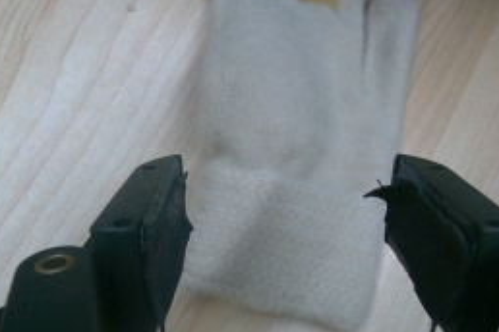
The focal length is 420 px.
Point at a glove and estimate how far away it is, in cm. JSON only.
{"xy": [294, 109], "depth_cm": 15.9}
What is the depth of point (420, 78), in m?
0.204
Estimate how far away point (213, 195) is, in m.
0.154
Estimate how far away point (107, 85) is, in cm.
17.7
